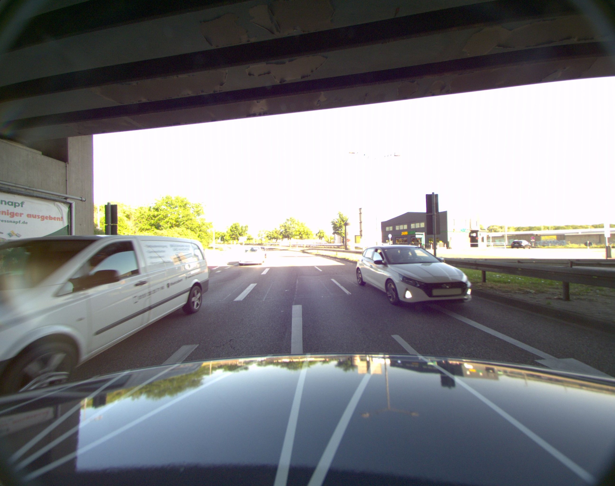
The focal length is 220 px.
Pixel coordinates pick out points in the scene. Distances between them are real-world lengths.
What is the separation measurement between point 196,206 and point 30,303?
61264 millimetres

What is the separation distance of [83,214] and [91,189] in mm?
1102

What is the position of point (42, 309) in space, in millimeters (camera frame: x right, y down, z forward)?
(-2816, 681, 2287)

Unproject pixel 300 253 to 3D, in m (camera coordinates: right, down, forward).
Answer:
(-1.36, 1.43, 37.31)

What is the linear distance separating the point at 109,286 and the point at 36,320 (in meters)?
0.67

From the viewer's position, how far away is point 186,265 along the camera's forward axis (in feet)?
17.1

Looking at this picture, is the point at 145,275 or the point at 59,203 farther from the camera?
the point at 59,203

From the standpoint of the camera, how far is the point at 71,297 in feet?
8.48

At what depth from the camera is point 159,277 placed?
408 cm

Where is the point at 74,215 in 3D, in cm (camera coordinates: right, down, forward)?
(-846, -106, 779)

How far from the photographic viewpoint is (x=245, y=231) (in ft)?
189

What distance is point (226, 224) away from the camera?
66094 millimetres

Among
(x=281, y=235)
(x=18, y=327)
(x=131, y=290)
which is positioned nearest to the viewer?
(x=18, y=327)

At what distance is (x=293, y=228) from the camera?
64.3 metres

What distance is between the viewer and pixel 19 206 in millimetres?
6242

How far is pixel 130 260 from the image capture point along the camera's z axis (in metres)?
3.54

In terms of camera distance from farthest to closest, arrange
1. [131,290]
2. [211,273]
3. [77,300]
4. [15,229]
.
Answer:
1. [211,273]
2. [15,229]
3. [131,290]
4. [77,300]

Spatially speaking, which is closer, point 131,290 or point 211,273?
point 131,290

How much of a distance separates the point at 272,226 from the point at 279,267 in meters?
56.5

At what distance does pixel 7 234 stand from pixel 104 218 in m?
3.91

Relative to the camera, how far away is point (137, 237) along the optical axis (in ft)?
133

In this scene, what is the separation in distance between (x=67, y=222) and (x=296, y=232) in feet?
143
